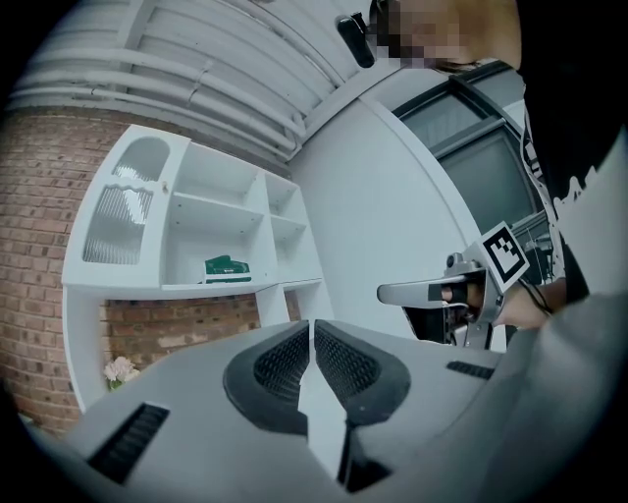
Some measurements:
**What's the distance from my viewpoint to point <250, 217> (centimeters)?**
Roughly 64.7 centimeters

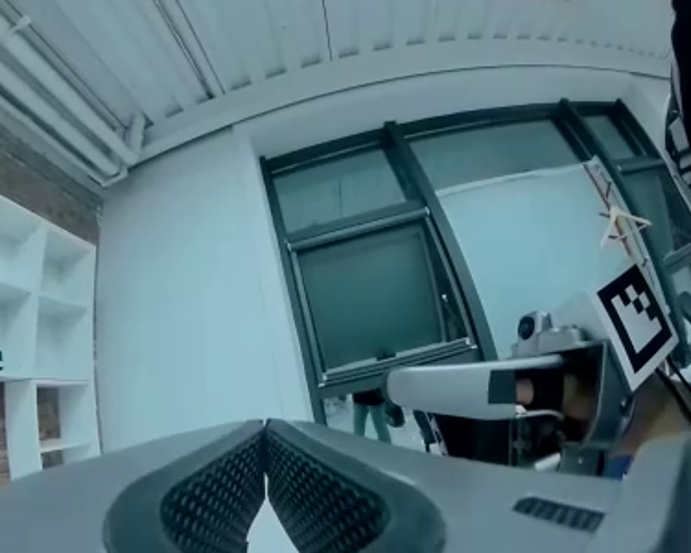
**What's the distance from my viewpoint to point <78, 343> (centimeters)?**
Roughly 80.9 centimeters

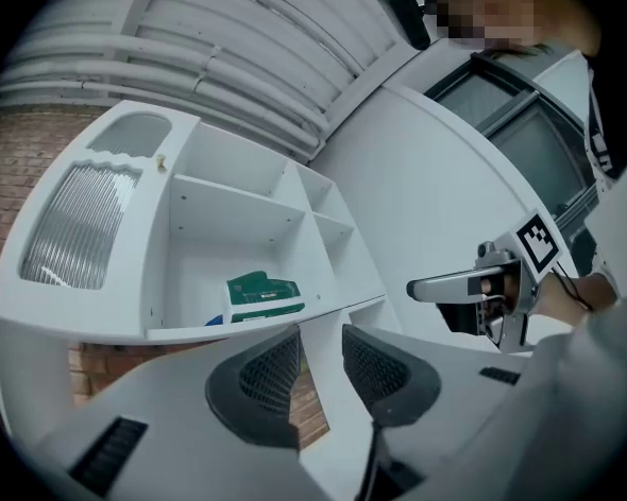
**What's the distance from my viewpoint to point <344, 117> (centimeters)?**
Roughly 118.1 centimeters

